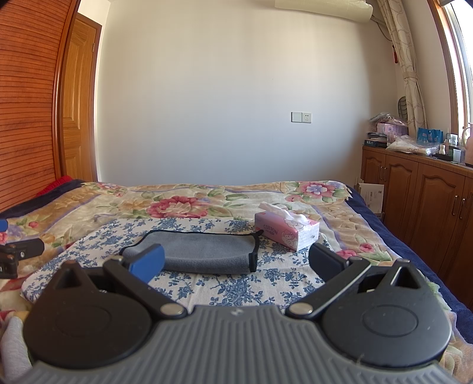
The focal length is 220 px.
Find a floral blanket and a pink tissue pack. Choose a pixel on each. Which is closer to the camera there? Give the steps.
Floral blanket: at (283, 278), depth ~ 40.1 cm
Pink tissue pack: at (291, 234), depth ~ 50.2 cm
Depths: 40.1 < 50.2
Closer: floral blanket
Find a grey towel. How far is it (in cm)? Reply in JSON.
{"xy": [192, 252], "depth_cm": 48.1}
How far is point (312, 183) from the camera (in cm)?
108.5
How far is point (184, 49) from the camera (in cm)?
158.9
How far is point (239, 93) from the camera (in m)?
1.690
